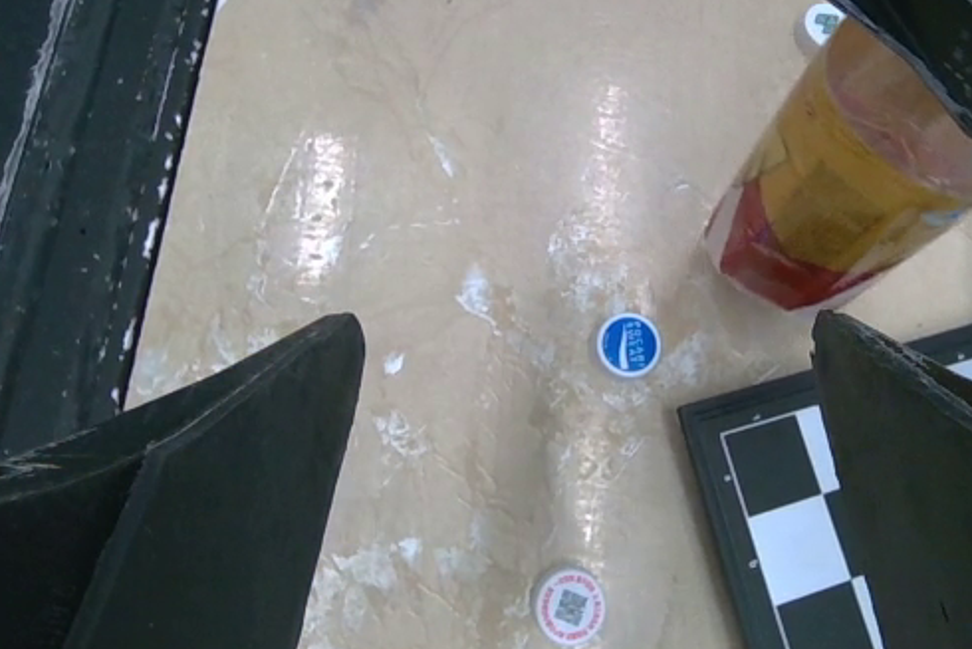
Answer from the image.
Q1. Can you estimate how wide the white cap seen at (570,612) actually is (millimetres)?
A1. 28 mm.

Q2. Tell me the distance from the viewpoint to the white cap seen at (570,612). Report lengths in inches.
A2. 12.3 in.

